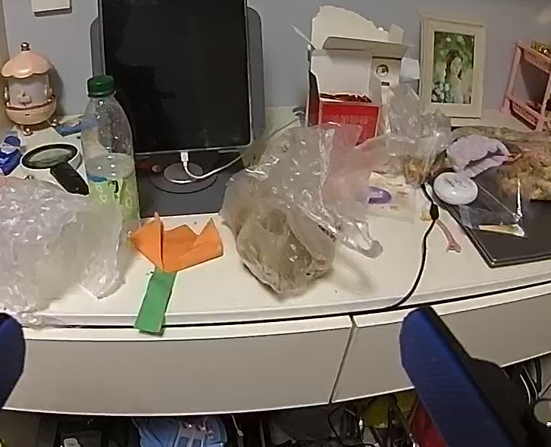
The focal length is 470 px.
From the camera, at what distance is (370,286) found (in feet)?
1.868

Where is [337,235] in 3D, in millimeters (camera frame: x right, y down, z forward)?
(62, 12, 458)

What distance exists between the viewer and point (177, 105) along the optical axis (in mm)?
655

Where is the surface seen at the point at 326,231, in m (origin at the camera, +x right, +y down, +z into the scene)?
(0.055, 0.009, 0.498)

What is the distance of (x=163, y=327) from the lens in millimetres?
511

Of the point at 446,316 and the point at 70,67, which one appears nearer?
the point at 446,316

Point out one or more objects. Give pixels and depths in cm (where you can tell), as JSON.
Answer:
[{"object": "black cable", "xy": [424, 251]}, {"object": "cluttered white desk", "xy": [252, 304], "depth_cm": 53.4}, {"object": "dark tablet", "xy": [173, 46], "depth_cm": 62.6}, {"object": "green cap", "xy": [100, 86], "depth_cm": 48.6}, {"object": "torn box", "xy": [347, 76], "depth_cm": 74.5}]

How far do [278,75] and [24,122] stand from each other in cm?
55.3

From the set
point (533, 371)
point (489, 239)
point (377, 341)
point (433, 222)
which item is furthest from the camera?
point (533, 371)

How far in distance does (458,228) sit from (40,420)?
3.318 feet

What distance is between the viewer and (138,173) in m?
0.745

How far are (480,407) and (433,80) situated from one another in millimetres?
1064

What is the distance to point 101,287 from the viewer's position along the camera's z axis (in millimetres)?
516

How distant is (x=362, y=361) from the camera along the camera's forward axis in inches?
23.18

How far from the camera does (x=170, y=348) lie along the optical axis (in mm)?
510

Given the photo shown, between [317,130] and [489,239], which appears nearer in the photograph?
[317,130]

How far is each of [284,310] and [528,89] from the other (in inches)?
39.01

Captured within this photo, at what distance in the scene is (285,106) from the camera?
1027mm
